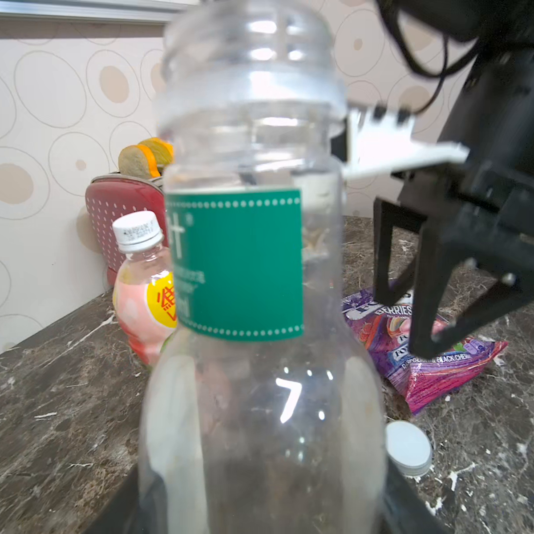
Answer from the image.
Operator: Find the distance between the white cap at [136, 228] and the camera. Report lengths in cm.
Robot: 20.4 cm.
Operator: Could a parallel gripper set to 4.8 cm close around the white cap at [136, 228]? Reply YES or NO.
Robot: YES.
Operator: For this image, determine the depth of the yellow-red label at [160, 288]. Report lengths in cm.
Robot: 21.2 cm.
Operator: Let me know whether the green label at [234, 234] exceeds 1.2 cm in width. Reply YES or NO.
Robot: YES.
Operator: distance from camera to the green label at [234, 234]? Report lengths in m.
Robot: 0.056 m.
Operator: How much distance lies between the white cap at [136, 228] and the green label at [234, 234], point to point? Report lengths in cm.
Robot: 16.9 cm.
